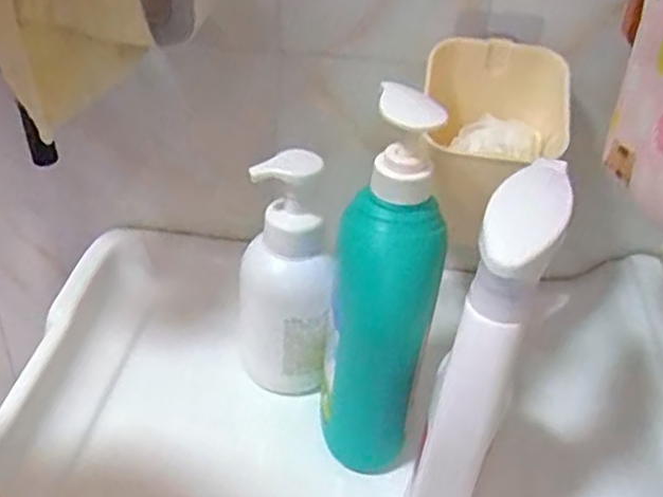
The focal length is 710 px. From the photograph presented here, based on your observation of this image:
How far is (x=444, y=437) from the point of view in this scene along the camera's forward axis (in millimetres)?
452

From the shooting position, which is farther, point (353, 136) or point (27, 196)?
point (27, 196)

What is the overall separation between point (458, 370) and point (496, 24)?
0.287 m

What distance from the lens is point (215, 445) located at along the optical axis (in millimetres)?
566

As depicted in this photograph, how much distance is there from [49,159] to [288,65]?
0.679ft

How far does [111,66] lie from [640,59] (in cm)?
32.9

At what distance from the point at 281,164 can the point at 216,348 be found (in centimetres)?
21.1

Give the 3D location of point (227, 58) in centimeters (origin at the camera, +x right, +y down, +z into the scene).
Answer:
(-8.7, -15.7, 58.2)

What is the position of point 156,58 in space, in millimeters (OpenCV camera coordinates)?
(-145, -157, 579)

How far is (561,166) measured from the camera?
39.0 centimetres

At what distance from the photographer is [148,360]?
0.604 meters

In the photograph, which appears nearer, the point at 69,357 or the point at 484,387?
the point at 484,387

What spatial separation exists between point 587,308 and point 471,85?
0.216 meters

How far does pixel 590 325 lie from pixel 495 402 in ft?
0.728

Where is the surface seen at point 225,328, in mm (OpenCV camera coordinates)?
(-97, 72, 631)

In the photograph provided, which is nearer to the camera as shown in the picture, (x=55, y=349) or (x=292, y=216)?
(x=292, y=216)

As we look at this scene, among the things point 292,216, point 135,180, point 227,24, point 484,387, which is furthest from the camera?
point 135,180

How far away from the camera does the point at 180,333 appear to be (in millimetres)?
623

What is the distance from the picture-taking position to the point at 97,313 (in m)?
0.614

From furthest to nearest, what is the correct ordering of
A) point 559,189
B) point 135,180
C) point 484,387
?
point 135,180 → point 484,387 → point 559,189

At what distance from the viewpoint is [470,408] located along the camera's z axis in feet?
1.417

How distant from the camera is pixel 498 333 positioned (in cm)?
38.3

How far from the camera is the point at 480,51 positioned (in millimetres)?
529
